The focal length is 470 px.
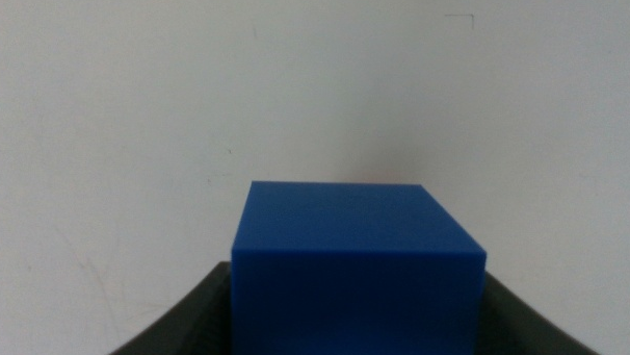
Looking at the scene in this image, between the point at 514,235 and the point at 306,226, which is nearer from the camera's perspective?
the point at 306,226

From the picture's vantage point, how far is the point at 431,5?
0.800 feet

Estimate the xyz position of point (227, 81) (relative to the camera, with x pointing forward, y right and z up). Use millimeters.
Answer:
(252, -47, 51)

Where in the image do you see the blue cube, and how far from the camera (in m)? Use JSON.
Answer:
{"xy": [358, 268], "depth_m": 0.105}

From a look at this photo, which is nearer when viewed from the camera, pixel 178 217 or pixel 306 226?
pixel 306 226

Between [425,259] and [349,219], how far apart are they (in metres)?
0.029

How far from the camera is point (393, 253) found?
0.107m

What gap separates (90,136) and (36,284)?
0.280 feet

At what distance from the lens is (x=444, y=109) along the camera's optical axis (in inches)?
9.66

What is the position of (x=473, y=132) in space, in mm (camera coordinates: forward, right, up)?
(245, 83, 23)

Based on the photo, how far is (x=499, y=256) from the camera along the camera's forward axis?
0.247m

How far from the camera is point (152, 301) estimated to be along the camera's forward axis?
0.847ft

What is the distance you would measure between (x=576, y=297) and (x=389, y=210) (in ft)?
0.535

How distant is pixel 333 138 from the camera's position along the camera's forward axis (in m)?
0.250

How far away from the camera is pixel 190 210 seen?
25.6 cm

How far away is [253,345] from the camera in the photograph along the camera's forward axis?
0.340 ft

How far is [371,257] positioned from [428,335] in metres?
0.022
